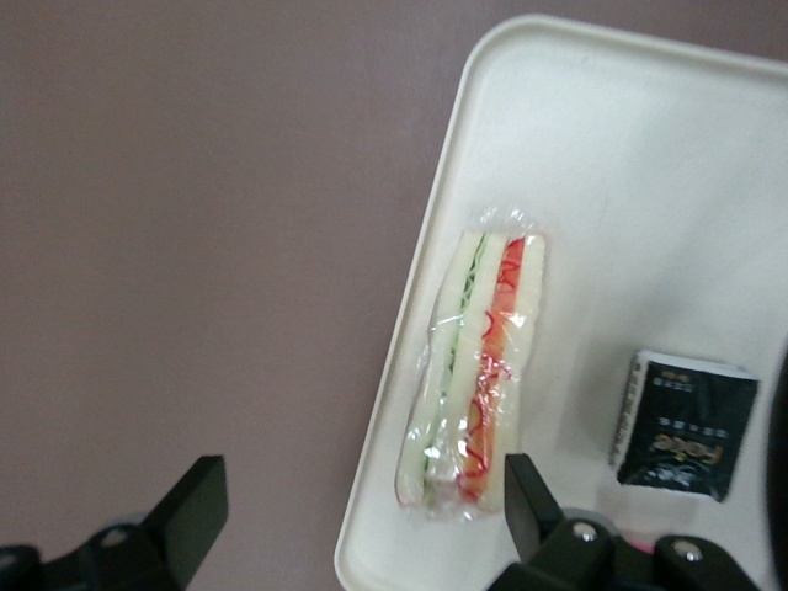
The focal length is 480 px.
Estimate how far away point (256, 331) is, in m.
0.317
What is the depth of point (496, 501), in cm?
21.2
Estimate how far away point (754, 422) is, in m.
0.259
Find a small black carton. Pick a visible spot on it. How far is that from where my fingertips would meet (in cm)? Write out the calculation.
Where the fingertips would meet: pixel (369, 459), depth ≈ 15.5 cm
Small black carton: pixel (683, 425), depth ≈ 24.3 cm
Ahead = object depth - fingertip depth = 24.3 - 15.5 = 8.8 cm
Right of the fingertips ≈ 15.7 cm
Down from the fingertips ≈ 1.3 cm
Total distance = √(ahead² + right² + down²) = √(8.8² + 15.7² + 1.3²) = 18.0 cm
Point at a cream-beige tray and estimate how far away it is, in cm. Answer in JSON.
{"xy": [578, 148], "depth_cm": 25.0}
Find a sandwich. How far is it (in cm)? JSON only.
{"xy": [474, 369], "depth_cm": 22.2}
